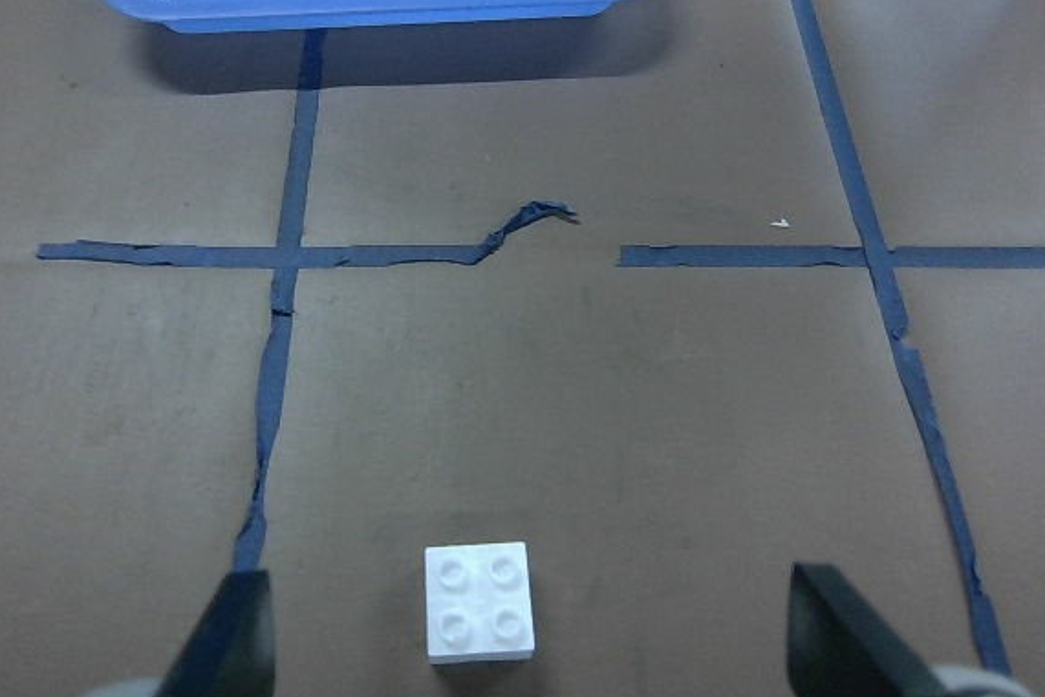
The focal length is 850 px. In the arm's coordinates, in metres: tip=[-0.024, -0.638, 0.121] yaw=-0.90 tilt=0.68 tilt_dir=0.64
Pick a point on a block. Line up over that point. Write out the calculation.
Block: pixel (478, 584)
Where the gripper would land: (497, 693)
Gap right in the image ≈ -0.006 m
Gap up in the image ≈ 0.028 m
Image right, in the arm's axes = (cos(yaw), sin(yaw)) = (cos(-0.90), sin(-0.90)) = (0.622, -0.783)
Image up, in the arm's axes = (-sin(yaw), cos(yaw)) = (0.783, 0.622)
Move = gap right * image right + gap up * image up = -0.006 * (0.622, -0.783) + 0.028 * (0.783, 0.622) = (0.018, 0.022) m
Goal = tip + move = (-0.024, -0.638) + (0.018, 0.022) = (-0.006, -0.616) m
Distance to move = sqrt(0.018^2 + 0.022^2) = 0.028 m
Lined up before moving (within 0.02 m)? 0.028 >= 0.02, so no
